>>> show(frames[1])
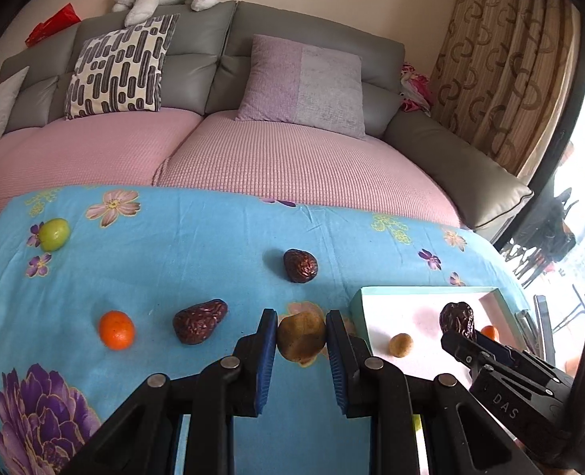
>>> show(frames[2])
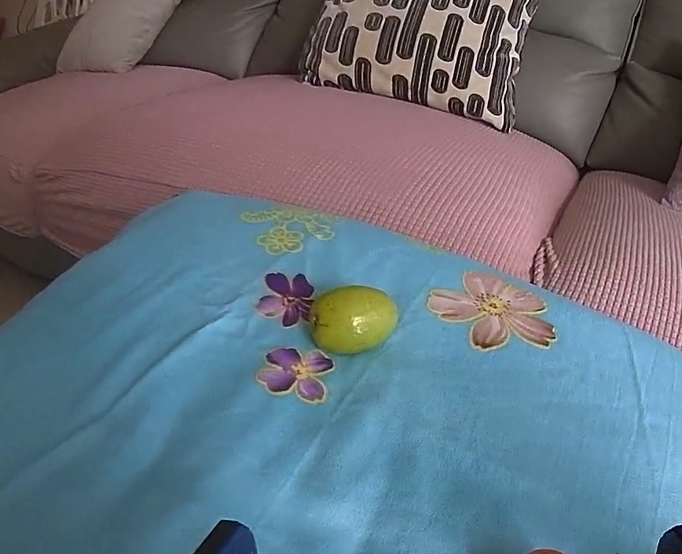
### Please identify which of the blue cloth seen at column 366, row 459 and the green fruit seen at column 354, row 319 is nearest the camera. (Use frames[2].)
the blue cloth

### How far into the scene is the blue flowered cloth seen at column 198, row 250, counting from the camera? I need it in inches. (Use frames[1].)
around 10.5 in

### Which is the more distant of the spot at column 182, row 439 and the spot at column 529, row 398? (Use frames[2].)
the spot at column 529, row 398

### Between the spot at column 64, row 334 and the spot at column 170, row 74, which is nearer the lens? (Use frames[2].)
the spot at column 64, row 334

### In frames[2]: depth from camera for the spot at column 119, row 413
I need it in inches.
around 8.7 in

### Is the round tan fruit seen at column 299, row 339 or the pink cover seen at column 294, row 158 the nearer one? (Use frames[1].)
the round tan fruit

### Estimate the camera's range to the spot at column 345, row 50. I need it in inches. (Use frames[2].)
around 29.9 in

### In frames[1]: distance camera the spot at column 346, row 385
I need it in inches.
around 2.6 in

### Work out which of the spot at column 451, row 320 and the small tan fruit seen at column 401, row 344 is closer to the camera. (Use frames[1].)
the spot at column 451, row 320

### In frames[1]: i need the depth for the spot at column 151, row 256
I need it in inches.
around 9.5 in

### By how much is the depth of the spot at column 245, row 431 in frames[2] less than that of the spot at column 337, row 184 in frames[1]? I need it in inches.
9.6 in

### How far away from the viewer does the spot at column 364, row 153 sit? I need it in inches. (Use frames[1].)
around 24.2 in

